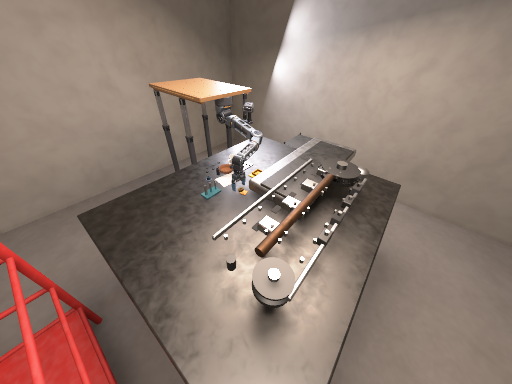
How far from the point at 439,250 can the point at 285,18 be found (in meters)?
3.37

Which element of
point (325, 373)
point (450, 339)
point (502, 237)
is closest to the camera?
point (325, 373)

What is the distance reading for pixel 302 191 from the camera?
1.30 meters

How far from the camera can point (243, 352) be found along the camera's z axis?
0.71 metres

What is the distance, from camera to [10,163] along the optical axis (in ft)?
6.09

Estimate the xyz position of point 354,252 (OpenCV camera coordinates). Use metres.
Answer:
(0.565, 0.347, 1.076)

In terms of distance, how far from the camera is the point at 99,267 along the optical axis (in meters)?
1.76

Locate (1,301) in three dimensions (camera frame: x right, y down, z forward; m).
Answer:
(-2.052, 0.883, 1.512)

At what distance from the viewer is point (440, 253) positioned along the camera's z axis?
2011 mm

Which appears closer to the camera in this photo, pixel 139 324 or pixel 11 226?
pixel 139 324

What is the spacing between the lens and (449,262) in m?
1.93

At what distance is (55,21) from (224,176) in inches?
83.03

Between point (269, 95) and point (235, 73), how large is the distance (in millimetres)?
818

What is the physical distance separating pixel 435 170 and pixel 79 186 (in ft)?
14.29

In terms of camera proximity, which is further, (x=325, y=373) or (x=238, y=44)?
(x=238, y=44)

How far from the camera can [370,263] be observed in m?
1.02

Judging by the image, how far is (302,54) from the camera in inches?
100.14

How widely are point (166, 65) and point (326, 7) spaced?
6.906ft

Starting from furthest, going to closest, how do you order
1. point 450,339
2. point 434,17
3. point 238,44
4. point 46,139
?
point 238,44
point 46,139
point 434,17
point 450,339

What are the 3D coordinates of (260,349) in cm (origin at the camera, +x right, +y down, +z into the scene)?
(1.7, 60.6, 72.2)

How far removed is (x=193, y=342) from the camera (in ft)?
2.40

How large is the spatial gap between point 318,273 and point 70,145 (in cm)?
286.9

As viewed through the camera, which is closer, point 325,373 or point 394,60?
point 325,373
